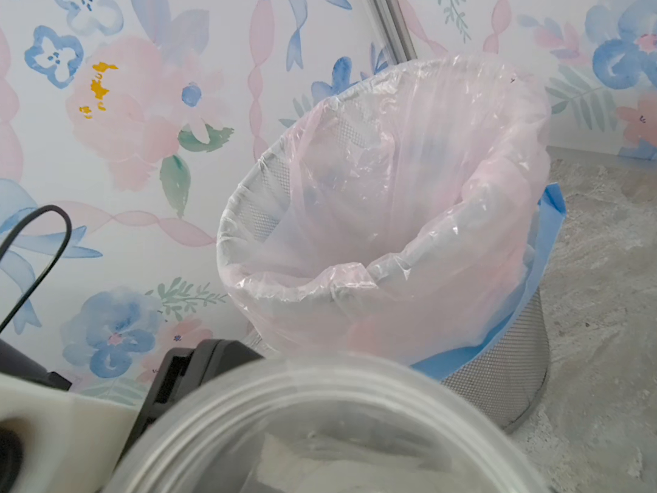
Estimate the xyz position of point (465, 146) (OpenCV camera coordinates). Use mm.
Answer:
(120, -80, 363)

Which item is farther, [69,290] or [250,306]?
[69,290]

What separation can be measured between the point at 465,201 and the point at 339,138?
0.239 meters

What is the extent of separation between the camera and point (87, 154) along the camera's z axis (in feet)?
1.863

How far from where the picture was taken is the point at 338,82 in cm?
76.1

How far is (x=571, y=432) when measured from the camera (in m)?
0.377

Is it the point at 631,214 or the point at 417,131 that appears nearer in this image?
the point at 417,131

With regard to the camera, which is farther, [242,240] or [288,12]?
[288,12]

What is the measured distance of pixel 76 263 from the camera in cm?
59.3

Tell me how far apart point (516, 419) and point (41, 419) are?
1.363 ft

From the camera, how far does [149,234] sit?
63.6 cm

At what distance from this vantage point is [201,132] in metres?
0.644

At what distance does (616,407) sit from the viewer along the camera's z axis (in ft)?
1.224

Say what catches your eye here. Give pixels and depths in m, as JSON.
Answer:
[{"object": "bin", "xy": [235, 225], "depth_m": 0.372}]

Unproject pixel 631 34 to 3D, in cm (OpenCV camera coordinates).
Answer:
(35.8, -23.0, 49.5)

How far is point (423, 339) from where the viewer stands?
261 mm

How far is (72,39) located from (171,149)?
0.165 metres

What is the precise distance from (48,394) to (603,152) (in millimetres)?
706
